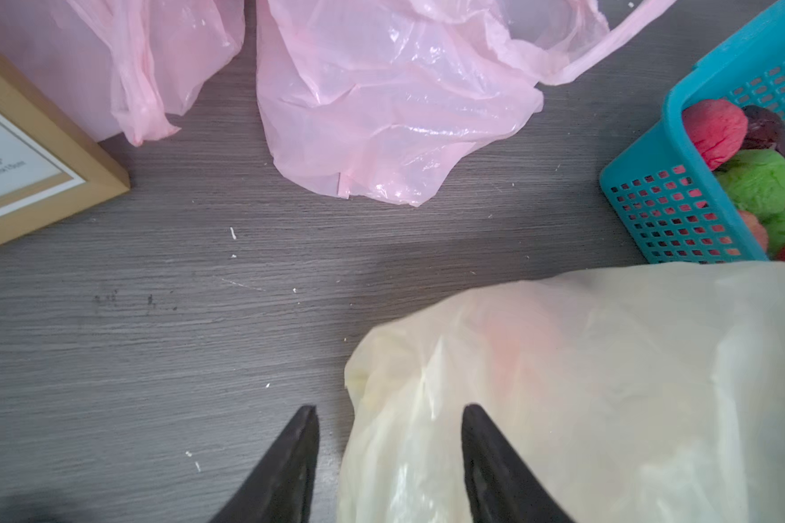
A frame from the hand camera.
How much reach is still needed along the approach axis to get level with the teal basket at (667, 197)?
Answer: 19.3 cm
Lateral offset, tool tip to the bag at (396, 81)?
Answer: right: 0.8 cm
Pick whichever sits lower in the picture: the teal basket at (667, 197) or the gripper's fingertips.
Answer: the gripper's fingertips
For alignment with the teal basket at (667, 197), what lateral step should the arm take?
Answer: right: 24.9 cm
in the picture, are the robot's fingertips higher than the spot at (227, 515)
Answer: yes
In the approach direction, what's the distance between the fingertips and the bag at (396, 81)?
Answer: 14.1 cm
